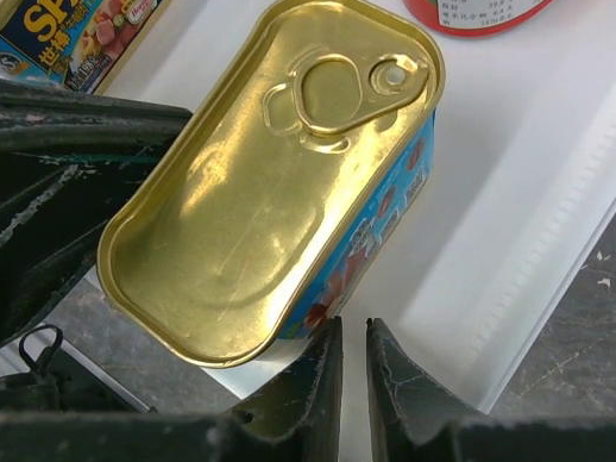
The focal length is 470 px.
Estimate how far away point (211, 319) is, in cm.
11.2
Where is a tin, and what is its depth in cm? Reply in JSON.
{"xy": [255, 229], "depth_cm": 11.5}
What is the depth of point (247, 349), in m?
0.109
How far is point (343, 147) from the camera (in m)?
0.116
